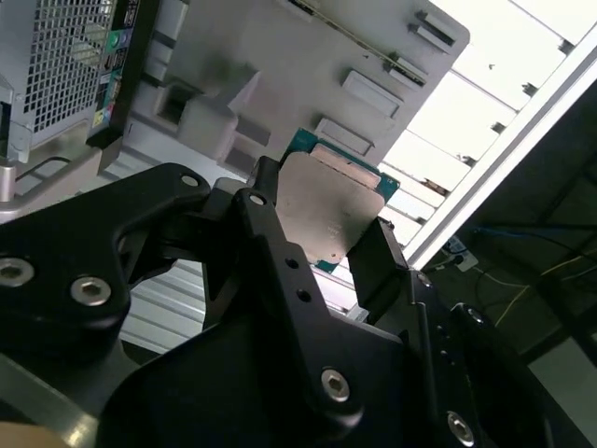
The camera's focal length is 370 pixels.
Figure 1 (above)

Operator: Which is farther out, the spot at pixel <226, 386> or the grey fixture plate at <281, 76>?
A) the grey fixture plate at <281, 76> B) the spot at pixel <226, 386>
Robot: A
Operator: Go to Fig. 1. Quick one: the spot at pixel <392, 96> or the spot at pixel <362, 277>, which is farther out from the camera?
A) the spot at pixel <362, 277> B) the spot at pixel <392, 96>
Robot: B
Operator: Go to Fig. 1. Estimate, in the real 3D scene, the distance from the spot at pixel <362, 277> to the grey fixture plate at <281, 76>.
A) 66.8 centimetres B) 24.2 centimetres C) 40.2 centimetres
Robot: B
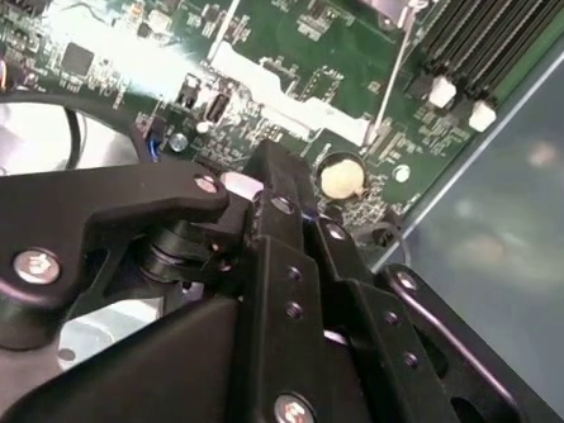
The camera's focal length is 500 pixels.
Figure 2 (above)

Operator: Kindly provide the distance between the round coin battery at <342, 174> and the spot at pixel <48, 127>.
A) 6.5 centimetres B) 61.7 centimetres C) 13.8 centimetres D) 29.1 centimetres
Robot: C
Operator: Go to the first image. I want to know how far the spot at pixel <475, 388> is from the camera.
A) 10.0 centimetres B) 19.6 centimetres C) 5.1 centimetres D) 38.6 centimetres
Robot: A
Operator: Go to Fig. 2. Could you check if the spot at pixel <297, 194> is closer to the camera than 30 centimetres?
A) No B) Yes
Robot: B
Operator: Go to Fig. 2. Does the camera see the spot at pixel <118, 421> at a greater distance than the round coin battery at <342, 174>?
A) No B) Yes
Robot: A
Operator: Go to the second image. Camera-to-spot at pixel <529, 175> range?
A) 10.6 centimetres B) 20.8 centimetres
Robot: B
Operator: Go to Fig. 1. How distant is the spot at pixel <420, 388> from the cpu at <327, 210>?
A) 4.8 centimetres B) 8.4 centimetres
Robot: B
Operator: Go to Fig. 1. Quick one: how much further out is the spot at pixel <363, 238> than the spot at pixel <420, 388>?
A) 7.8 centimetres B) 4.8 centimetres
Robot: A
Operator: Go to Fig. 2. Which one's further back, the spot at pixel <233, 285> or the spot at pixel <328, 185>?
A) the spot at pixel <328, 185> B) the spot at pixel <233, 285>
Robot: A
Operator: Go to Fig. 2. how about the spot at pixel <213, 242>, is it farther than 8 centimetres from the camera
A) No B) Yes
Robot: B
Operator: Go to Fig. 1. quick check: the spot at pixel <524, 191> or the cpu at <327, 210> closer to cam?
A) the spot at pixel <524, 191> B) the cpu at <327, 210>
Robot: B
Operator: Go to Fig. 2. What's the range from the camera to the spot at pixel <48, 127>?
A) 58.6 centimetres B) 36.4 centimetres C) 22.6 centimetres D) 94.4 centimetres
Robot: C
